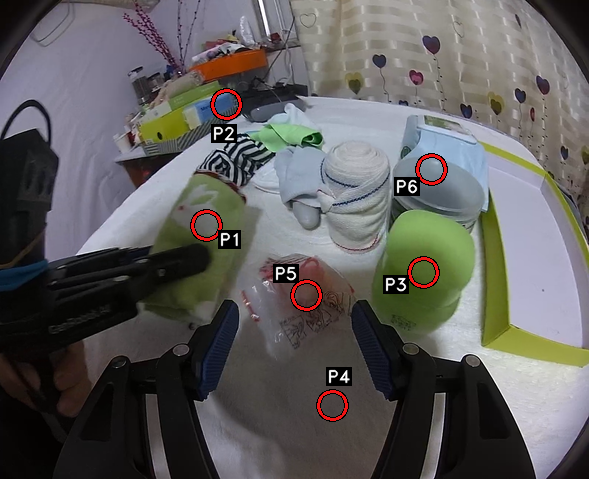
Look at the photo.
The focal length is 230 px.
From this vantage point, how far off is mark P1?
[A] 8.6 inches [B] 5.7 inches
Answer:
B
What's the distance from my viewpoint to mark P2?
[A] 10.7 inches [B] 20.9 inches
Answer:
B
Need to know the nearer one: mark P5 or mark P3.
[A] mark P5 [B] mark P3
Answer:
B
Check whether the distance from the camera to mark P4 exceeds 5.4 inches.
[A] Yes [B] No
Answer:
B
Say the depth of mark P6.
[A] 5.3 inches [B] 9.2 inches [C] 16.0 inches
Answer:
A
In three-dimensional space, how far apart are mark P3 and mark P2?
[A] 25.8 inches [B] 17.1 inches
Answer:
A
